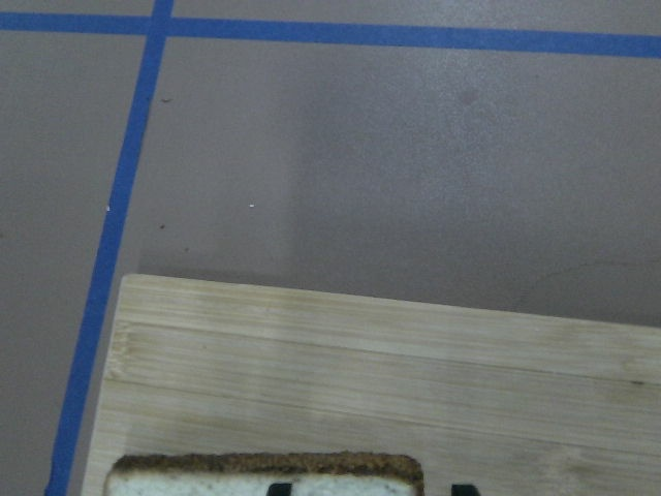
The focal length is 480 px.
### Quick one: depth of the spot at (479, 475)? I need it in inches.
6.4 inches.

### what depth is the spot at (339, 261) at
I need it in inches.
8.0 inches.

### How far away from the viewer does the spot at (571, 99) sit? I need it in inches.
8.0 inches.

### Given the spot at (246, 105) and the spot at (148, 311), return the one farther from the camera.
The spot at (246, 105).

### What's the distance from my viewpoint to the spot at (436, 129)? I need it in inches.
8.2 inches.

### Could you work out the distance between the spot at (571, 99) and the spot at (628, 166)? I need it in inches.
1.4 inches.

